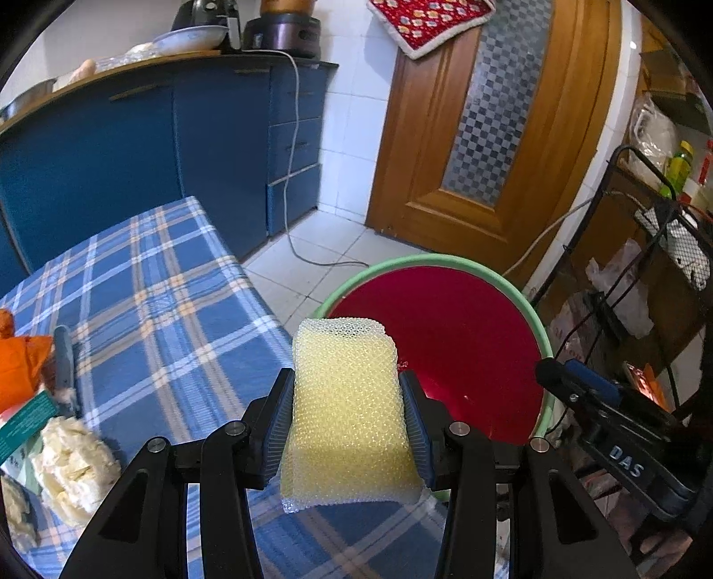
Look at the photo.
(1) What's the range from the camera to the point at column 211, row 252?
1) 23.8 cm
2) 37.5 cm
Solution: 1) 23.8 cm
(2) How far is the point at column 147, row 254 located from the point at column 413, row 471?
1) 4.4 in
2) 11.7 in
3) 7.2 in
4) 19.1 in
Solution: 2) 11.7 in
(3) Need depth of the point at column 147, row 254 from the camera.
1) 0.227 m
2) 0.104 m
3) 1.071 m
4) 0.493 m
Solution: 1) 0.227 m
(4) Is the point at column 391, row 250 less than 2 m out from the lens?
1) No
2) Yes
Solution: 2) Yes
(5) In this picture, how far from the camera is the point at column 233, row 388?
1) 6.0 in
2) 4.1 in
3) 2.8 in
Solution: 1) 6.0 in
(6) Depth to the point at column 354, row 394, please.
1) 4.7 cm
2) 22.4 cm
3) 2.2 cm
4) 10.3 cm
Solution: 4) 10.3 cm
